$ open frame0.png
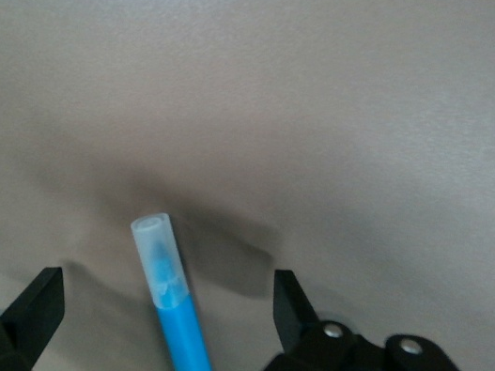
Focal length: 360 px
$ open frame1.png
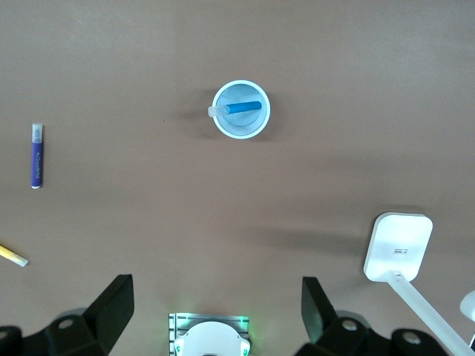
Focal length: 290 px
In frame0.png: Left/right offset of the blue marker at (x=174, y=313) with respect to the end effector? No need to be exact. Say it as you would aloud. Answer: Two millimetres right.
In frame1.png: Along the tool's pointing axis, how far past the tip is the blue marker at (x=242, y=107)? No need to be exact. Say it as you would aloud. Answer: Three hundred thirty-eight millimetres.
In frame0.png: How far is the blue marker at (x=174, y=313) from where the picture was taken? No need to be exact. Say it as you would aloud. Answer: One hundred forty-seven millimetres.
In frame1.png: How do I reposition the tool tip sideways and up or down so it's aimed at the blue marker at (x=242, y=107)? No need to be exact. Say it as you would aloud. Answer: Nineteen millimetres right; one hundred forty-two millimetres up.
